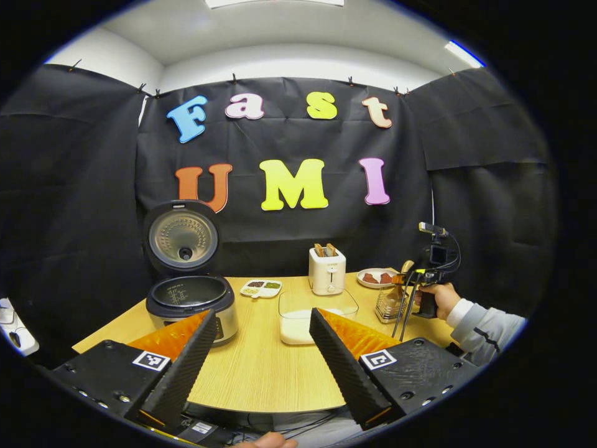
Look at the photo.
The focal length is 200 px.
The range from the camera to the spot at pixel (329, 135) is 105.6 cm.
Ranking the spot at pixel (158, 359) and the spot at pixel (308, 363) by depth, the farther comes out as the spot at pixel (308, 363).
The spot at pixel (374, 323) lies at roughly 49.3 cm from the camera.
